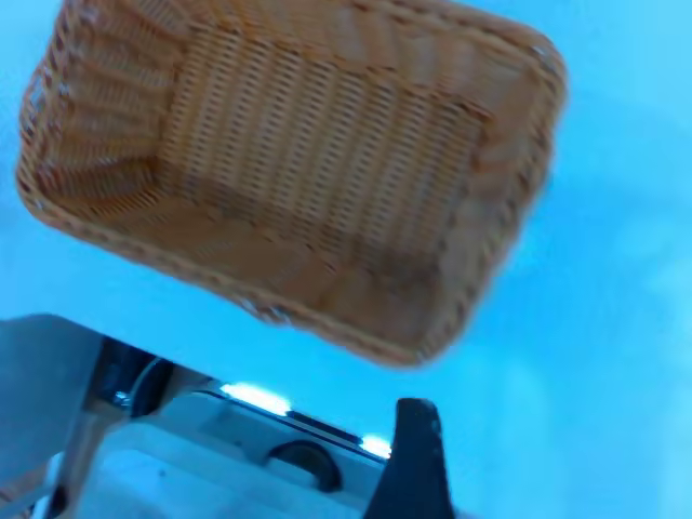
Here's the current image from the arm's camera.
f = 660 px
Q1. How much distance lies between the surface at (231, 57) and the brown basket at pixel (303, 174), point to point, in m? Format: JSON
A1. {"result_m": 0.107}

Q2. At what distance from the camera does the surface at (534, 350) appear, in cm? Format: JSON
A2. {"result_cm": 51.5}

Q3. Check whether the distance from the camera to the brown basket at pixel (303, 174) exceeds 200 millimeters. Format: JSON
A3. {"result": true}

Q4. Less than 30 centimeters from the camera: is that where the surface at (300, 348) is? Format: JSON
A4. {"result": false}

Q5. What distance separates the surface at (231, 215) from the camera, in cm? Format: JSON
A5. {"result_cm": 53.2}

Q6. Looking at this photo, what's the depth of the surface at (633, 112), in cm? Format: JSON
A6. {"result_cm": 48.8}

